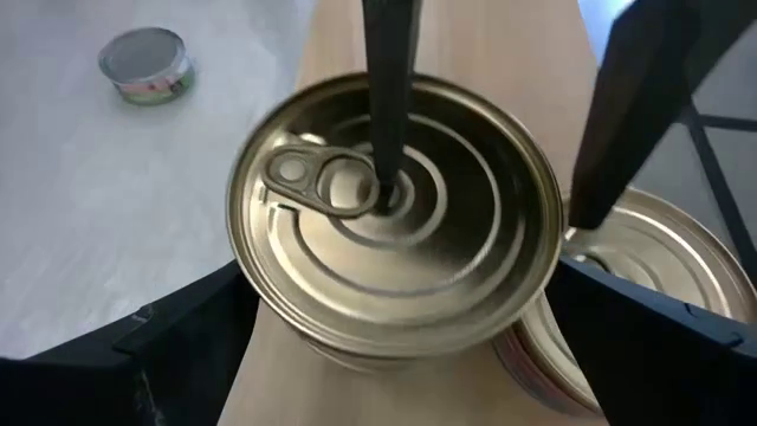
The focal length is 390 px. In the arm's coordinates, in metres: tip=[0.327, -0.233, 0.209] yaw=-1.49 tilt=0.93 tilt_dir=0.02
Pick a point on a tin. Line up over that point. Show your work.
Tin: pixel (461, 247)
Going straight down, the gripper lands at: (412, 277)
Offset right in the image: about 0.014 m
Offset up in the image: about 0.007 m
Image right, in the arm's axes = (cos(yaw), sin(yaw)) = (cos(-1.49), sin(-1.49)) = (0.081, -0.997)
Image up, in the arm's axes = (-sin(yaw), cos(yaw)) = (0.997, 0.081)
Move = offset right * image right + offset up * image up = 0.014 * (0.081, -0.997) + 0.007 * (0.997, 0.081) = (0.008, -0.013) m
New position = tip + move = (0.327, -0.233) + (0.008, -0.013) = (0.335, -0.246) m
Length of the move = sqrt(0.008^2 + (-0.013)^2) = 0.015 m
Lined up already (within 0.02 m)? 0.015 < 0.02, so yes
